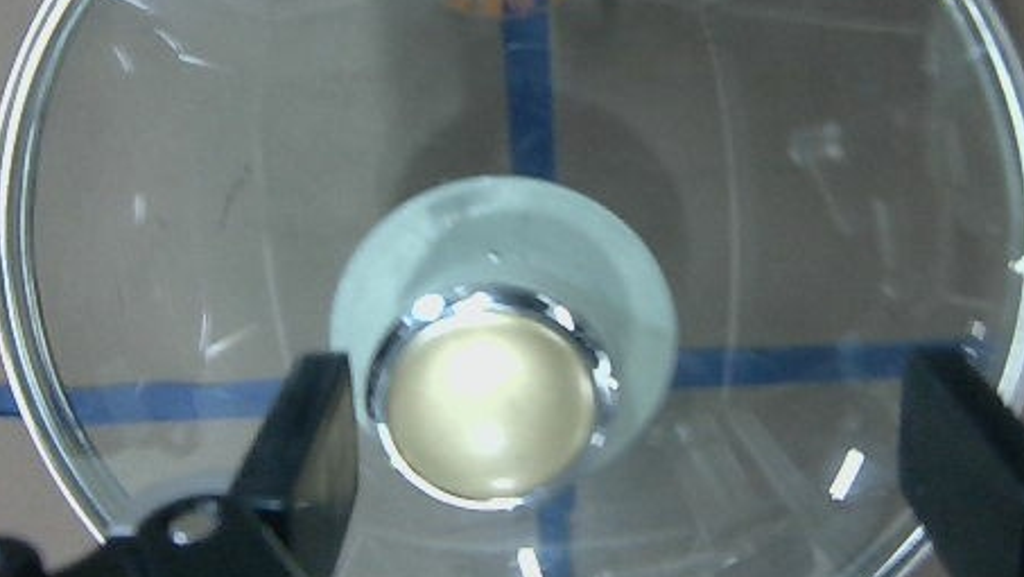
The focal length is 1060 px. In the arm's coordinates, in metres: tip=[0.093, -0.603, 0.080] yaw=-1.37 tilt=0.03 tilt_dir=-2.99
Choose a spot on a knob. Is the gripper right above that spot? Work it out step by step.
Knob: pixel (487, 392)
Going straight down, the gripper lands at: (617, 294)
Error right in the picture ~ -0.023 m
Error up in the picture ~ -0.009 m
Picture right, in the arm's axes = (cos(yaw), sin(yaw)) = (cos(-1.37), sin(-1.37)) = (0.199, -0.980)
Picture up, in the arm's axes = (-sin(yaw), cos(yaw)) = (0.980, 0.199)
Move = error right * picture right + error up * picture up = -0.023 * (0.199, -0.980) + (-0.009) * (0.980, 0.199) = (-0.013, 0.021) m
Goal = tip + move = (0.093, -0.603) + (-0.013, 0.021) = (0.080, -0.582) m
Length of the move = sqrt((-0.013)**2 + 0.021**2) = 0.025 m
Lined up (within 0.02 m)? 0.025 >= 0.02, so no
